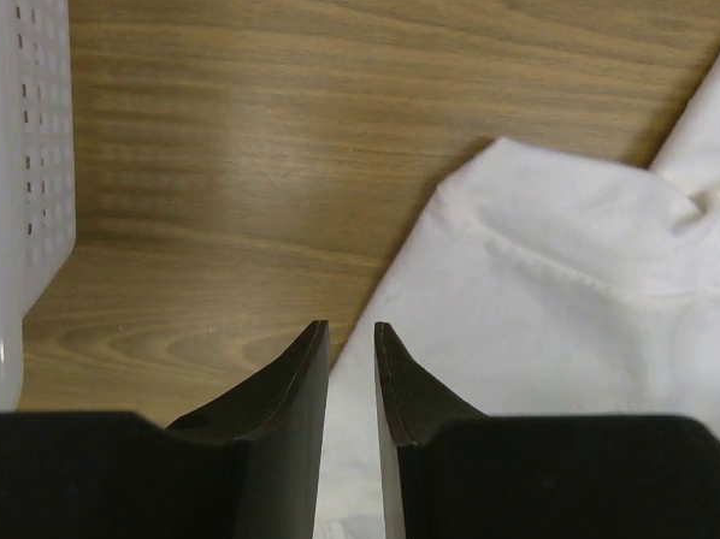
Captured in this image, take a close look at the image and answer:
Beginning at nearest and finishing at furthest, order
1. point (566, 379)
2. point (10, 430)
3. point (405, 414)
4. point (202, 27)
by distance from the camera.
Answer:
point (10, 430)
point (405, 414)
point (202, 27)
point (566, 379)

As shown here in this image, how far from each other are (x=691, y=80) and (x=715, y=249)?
0.264 feet

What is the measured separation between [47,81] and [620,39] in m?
0.227

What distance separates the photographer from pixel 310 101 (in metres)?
0.204

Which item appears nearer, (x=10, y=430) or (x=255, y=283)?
(x=10, y=430)

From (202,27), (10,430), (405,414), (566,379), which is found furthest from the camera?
(566,379)

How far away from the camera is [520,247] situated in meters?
0.222

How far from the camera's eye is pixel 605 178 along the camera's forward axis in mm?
215

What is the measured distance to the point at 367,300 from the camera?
227 mm

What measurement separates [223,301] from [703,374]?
0.811ft

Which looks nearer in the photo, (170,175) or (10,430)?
(10,430)

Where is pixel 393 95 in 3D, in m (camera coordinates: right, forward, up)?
(0.014, 0.205, 0.076)

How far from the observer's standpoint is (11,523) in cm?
3.0

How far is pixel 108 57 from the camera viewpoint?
0.197 m

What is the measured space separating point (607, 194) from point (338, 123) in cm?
12.8

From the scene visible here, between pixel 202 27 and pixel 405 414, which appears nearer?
pixel 405 414

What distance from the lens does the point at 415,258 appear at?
223 mm

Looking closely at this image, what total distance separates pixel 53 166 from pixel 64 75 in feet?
0.128

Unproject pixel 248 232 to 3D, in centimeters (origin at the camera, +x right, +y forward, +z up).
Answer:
(-5.1, 21.7, 1.7)

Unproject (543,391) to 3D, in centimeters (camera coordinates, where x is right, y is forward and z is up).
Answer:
(9.4, 23.8, -6.3)

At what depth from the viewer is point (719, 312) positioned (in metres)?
0.230

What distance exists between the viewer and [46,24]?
16.1cm

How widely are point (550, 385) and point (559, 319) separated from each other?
36mm
